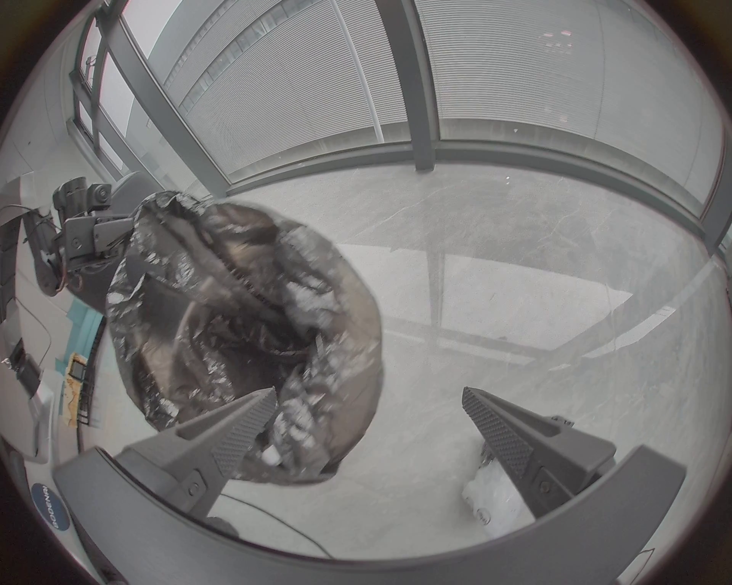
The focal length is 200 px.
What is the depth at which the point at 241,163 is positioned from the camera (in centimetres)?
101.6

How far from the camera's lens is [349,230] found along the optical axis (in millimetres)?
551

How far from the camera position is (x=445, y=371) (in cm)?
30.0

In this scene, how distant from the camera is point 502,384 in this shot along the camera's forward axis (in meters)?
0.259

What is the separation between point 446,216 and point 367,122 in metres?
0.566

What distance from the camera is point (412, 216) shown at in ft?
1.655

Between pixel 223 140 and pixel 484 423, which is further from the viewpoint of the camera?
pixel 223 140

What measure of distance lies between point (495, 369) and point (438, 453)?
6.25 inches

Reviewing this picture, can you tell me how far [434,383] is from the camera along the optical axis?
295 millimetres

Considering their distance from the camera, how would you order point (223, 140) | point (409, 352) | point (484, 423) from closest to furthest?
1. point (484, 423)
2. point (409, 352)
3. point (223, 140)

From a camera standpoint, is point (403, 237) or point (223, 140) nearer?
point (403, 237)

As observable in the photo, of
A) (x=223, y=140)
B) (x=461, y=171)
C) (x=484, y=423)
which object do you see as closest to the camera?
(x=484, y=423)

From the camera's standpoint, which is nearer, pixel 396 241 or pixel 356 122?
pixel 396 241

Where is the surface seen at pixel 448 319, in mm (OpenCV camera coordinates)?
(148, 46, 342)

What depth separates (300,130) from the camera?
0.744 m

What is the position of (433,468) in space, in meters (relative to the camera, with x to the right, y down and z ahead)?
(0.100, 0.262, 0.228)

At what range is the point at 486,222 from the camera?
42.4cm

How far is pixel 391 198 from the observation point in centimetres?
57.3

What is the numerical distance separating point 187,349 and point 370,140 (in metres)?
0.930

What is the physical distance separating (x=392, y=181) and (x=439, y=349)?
22.54 inches

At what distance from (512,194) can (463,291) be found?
0.369 meters

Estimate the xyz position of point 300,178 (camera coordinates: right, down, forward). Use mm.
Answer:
(-346, -596, 903)

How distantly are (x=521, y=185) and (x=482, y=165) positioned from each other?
0.532 feet
